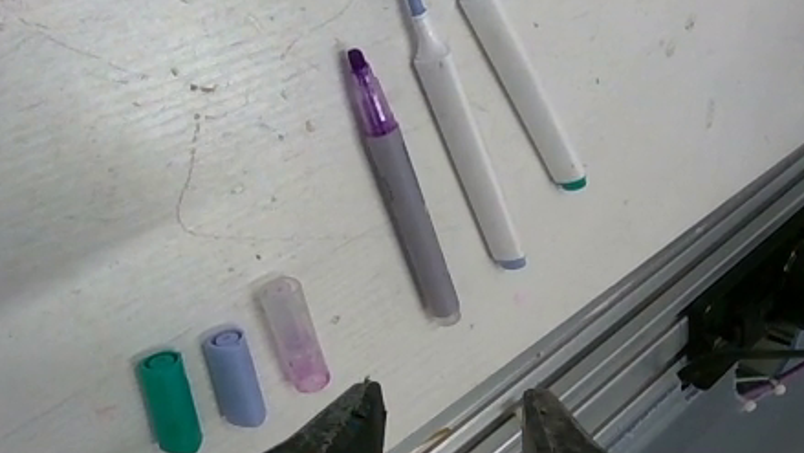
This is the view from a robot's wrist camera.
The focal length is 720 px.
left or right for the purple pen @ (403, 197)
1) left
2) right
1) left

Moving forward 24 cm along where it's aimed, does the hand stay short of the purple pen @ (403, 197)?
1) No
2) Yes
1) No

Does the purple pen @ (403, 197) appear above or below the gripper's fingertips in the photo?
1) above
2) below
1) above

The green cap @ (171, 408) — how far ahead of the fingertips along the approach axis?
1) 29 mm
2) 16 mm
1) 29 mm

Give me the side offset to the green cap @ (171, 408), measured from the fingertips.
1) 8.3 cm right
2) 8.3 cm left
2) 8.3 cm left

